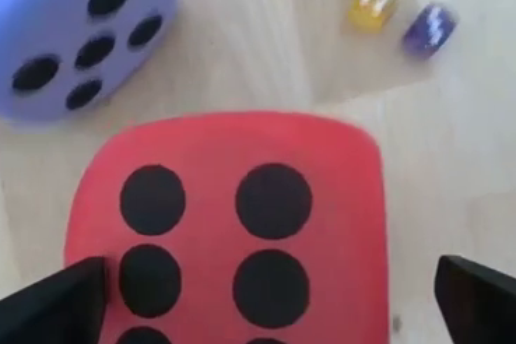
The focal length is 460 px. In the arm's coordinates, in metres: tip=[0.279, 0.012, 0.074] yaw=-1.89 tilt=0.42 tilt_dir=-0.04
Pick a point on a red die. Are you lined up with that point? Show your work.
Red die: pixel (232, 280)
Where the gripper would land: (271, 276)
Gap right in the picture ≈ -0.009 m
Gap up in the picture ≈ 0.000 m
Picture right, in the arm's axes = (cos(yaw), sin(yaw)) = (cos(-1.89), sin(-1.89)) = (-0.314, -0.949)
Picture up, in the arm's axes = (-sin(yaw), cos(yaw)) = (0.949, -0.314)
Move = gap right × picture right + gap up × picture up = -0.009 × (-0.314, -0.949) + 0.000 × (0.949, -0.314) = (0.003, 0.009) m
New position = tip + move = (0.279, 0.012) + (0.003, 0.009) = (0.282, 0.021) m
Length of the move = √(0.003² + 0.009²) = 0.009 m
Lined up (within 0.02 m)? 0.009 < 0.02, so yes
